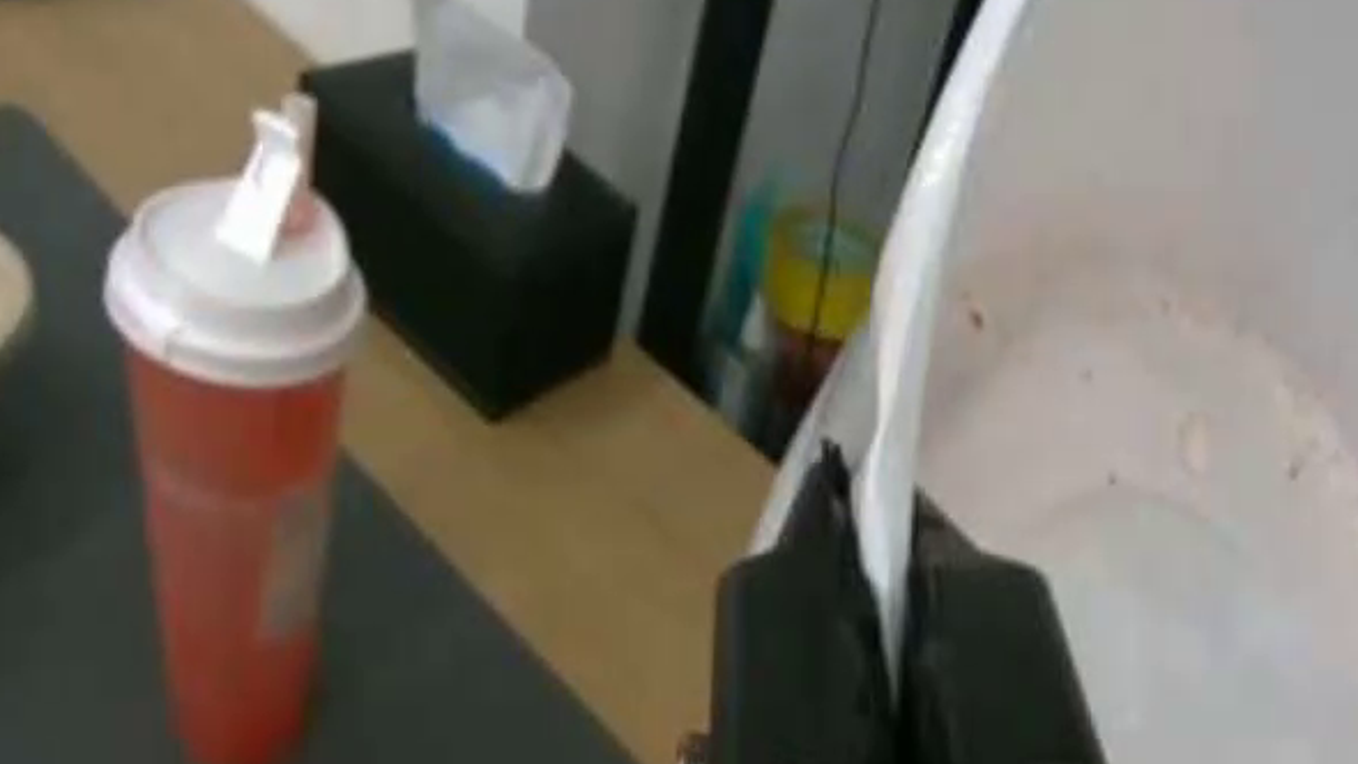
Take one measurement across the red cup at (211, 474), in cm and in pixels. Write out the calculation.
Actual span: about 18.5 cm
Opposite edges: (178, 732), (239, 257)
Apparent span = sqrt((239 - 178)^2 + (732 - 257)^2) = 479 px
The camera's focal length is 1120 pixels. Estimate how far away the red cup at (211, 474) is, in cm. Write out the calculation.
Distance from the camera = focal length * actual span / apparent span = 1120 * 18.5 / 479 = 43.3 cm
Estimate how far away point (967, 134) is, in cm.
12.7
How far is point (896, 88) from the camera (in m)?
1.287
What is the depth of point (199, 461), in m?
0.413
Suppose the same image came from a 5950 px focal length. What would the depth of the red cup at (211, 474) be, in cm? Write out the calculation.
Distance from the camera = focal length * actual span / apparent span = 5950 * 18.5 / 479 = 229.8 cm
